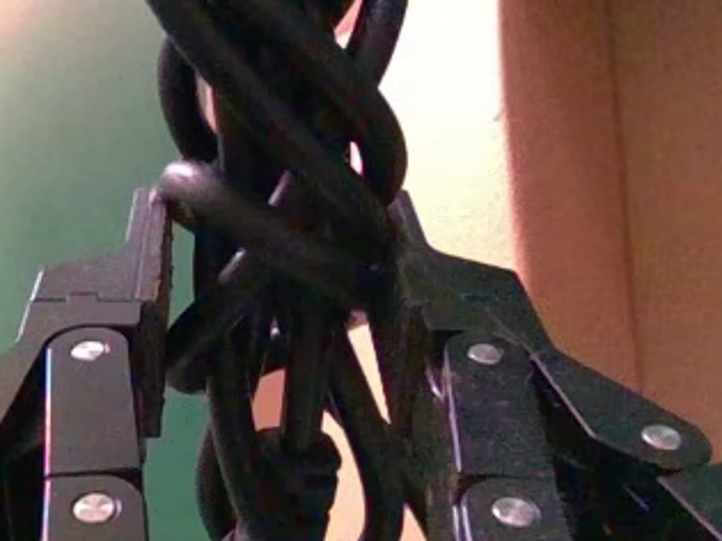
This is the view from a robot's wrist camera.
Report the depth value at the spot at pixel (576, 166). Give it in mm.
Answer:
343
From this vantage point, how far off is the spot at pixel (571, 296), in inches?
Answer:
13.2
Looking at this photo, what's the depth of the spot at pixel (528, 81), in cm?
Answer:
33.3
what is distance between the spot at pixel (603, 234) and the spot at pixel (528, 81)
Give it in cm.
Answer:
5.8
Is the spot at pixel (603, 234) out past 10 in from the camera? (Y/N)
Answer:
Y
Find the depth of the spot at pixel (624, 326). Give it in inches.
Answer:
13.8
